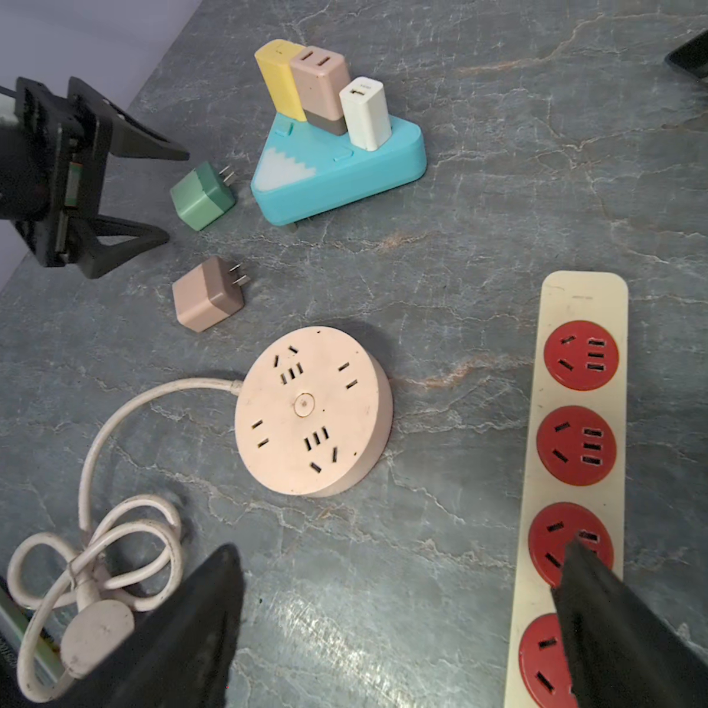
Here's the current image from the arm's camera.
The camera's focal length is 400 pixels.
1. Which side edge of the image is the red-and-cream power strip not close to, right or left?
(1) left (2) right
(1)
2. Reading the picture like a line of English text, which of the red-and-cream power strip or the pink plug @ [318, 86] would you reach first?
(1) the pink plug (2) the red-and-cream power strip
(1)
3. Suppose the image is rotated 180 degrees. Which of the yellow plug @ [278, 80] or the red-and-cream power strip would end up nearer the bottom edge?
(1) the red-and-cream power strip (2) the yellow plug
(2)
4. To bring the teal triangular socket within the gripper's grasp, should the gripper travel toward the camera image's left side?
(1) no (2) yes
(2)
